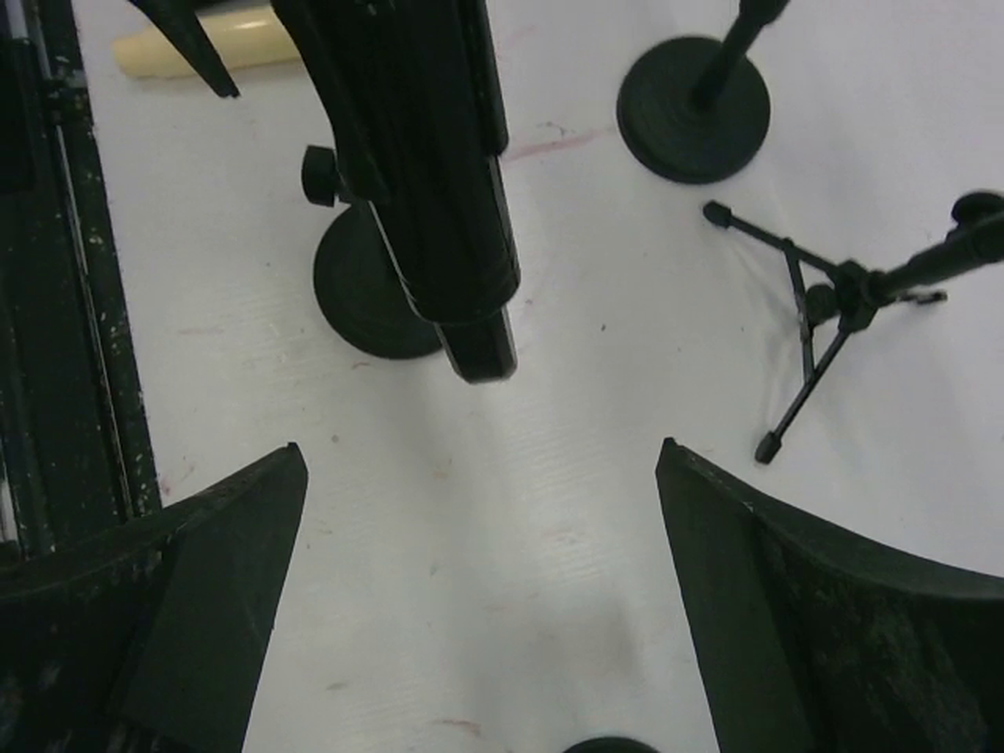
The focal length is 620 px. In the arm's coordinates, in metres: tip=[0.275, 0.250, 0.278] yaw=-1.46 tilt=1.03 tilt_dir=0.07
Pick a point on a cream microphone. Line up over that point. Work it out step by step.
Cream microphone: pixel (248, 38)
Spot straight below the gripper: (469, 470)
Gap right in the image ≈ -0.148 m
Gap up in the image ≈ 0.286 m
Image right, in the arm's axes = (cos(yaw), sin(yaw)) = (cos(-1.46), sin(-1.46)) = (0.111, -0.994)
Image up, in the arm's axes = (-sin(yaw), cos(yaw)) = (0.994, 0.111)
Move = gap right * image right + gap up * image up = -0.148 * (0.111, -0.994) + 0.286 * (0.994, 0.111) = (0.268, 0.179) m
Target = tip + move = (0.275, 0.250) + (0.268, 0.179) = (0.543, 0.429) m
Distance to move = sqrt(0.268^2 + 0.179^2) = 0.322 m
Lined up to begin with (within 0.02 m)? 0.322 >= 0.02, so no
